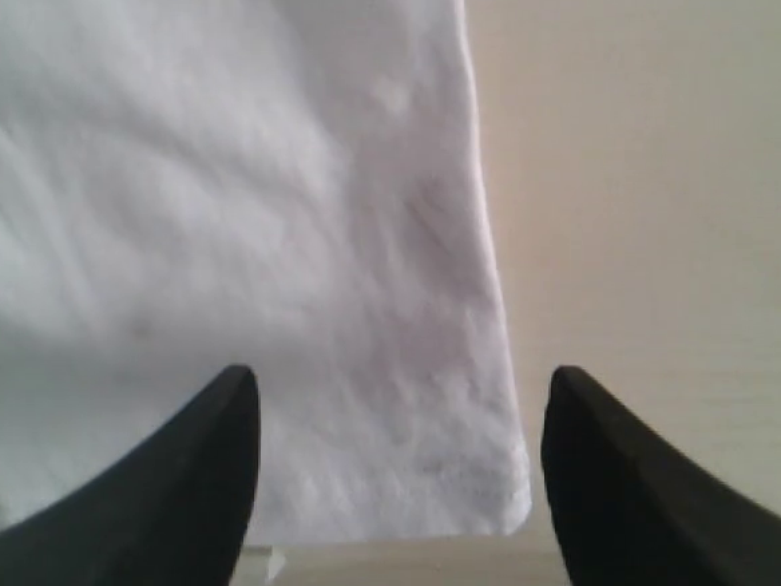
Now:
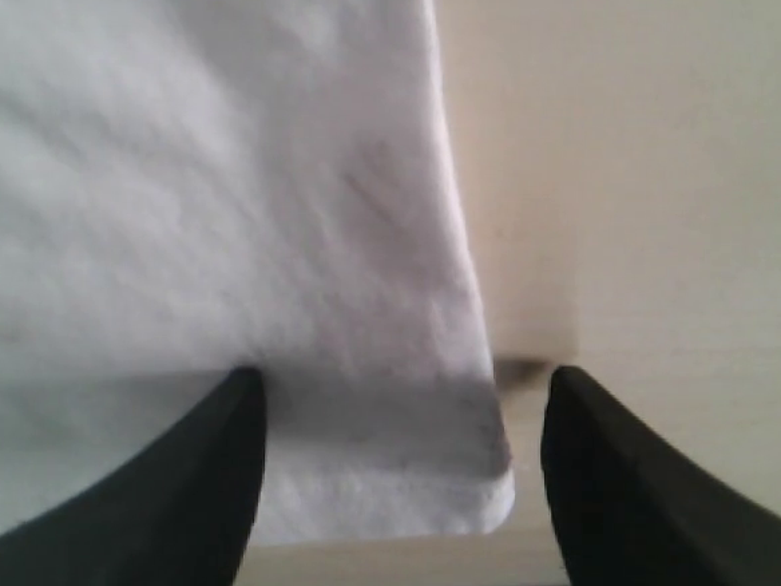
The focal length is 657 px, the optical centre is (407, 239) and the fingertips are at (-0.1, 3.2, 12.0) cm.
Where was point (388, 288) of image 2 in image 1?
[433, 298]
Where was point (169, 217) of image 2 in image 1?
[274, 239]
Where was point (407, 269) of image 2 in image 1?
[448, 282]
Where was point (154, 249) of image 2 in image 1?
[259, 265]
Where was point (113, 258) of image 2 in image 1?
[228, 272]
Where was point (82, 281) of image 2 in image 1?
[202, 290]
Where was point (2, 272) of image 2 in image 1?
[144, 279]
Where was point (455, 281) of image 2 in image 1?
[485, 292]
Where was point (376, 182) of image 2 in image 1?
[430, 210]
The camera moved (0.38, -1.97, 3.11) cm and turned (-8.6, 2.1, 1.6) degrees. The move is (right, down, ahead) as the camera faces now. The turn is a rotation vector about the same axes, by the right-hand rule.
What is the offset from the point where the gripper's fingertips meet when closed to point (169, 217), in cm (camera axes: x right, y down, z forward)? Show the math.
Match in image 1: (274, 239)
Lens distortion: small
Without the rotation = (274, 239) rotated by (8.6, -2.1, -1.6) degrees = (246, 143)
Parallax in x = 246 - 169 = 77 px
Pixels from centre = 246 - 407 = -161 px
Depth = (focal length * move right - pixels from centre * move ahead) / parallax = (657 * 0.38 - (-161) * 3.11) / 77 = (249.66 - (-500.71)) / 77 = 750.37 / 77 = 9.7 cm
Right of the camera = (x - centre x) * depth / focal length = (169 - 407) * 9.7 / 657 = -3.5 cm
Down from the camera = (y - centre y) * depth / focal length = (217 - 239) * 9.7 / 657 = -0.3 cm
Offset = (right, down, depth) - fingertips = (-3.5, -0.3, 9.7) - (-0.1, 3.2, 12.0) = (-3.4, -3.5, -2.3) cm
Between the fingers? no
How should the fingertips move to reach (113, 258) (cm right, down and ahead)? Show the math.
Match in image 1: (228, 272)
Lens distortion: small
Without the rotation = (228, 272) rotated by (8.6, -2.1, -1.6) degrees = (201, 178)
Parallax in x = 201 - 113 = 88 px
Pixels from centre = 201 - 407 = -206 px
Depth = (focal length * move right - pixels from centre * move ahead) / parallax = (657 * 0.38 - (-206) * 3.11) / 88 = (249.66 - (-640.66)) / 88 = 890.32 / 88 = 10.1 cm
Right of the camera = (x - centre x) * depth / focal length = (113 - 407) * 10.1 / 657 = -4.5 cm
Down from the camera = (y - centre y) * depth / focal length = (258 - 239) * 10.1 / 657 = 0.3 cm
Offset = (right, down, depth) - fingertips = (-4.5, 0.3, 10.1) - (-0.1, 3.2, 12.0) = (-4.4, -2.9, -1.9) cm
Between the fingers? no
